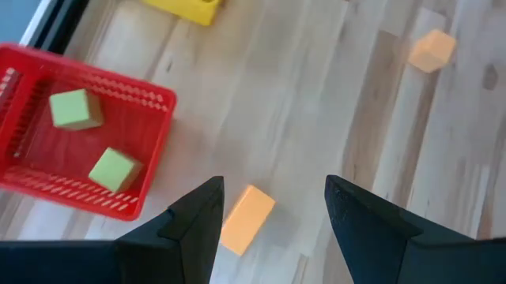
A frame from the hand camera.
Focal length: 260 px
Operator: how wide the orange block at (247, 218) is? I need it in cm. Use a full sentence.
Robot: From the image, the width of the orange block at (247, 218) is estimated at 3.2 centimeters.
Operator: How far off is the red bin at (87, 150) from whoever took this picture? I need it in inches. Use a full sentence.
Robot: The red bin at (87, 150) is at a depth of 10.2 inches.
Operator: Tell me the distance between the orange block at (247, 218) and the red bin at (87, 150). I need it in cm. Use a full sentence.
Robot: Between the orange block at (247, 218) and the red bin at (87, 150), the distance is 17.6 centimeters.
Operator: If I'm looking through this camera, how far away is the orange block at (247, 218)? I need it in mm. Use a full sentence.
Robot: Looking through the camera, the orange block at (247, 218) is about 239 millimeters away.
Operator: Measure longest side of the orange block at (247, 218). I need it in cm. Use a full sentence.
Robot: End to end, the orange block at (247, 218) spans about 6.1 centimeters.
